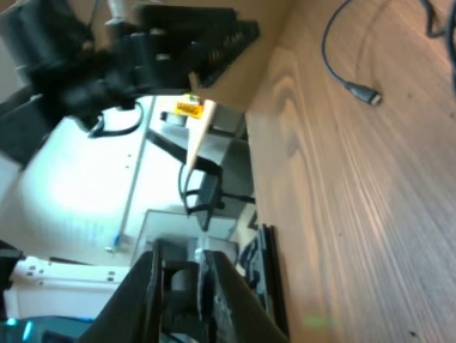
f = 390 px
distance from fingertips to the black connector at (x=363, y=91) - 40.3cm
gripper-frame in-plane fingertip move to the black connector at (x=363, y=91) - right 19.8cm, down 7.5cm
